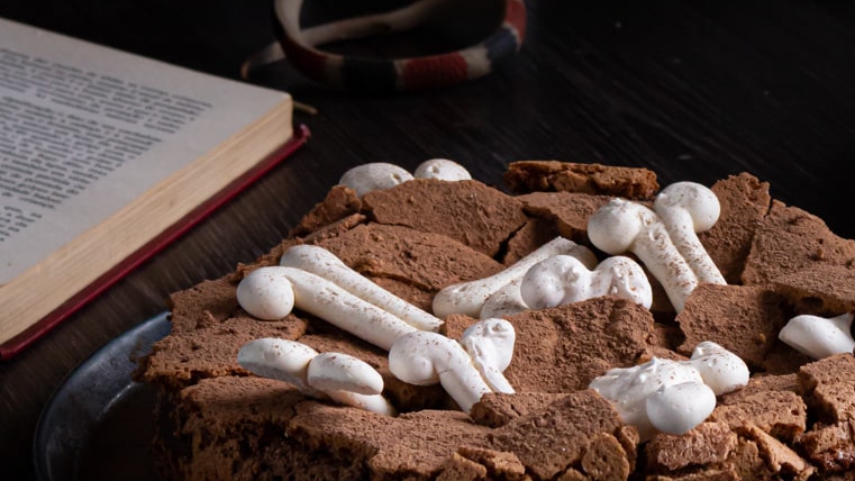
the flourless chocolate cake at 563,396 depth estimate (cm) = 84.1
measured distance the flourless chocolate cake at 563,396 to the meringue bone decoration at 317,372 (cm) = 6.7
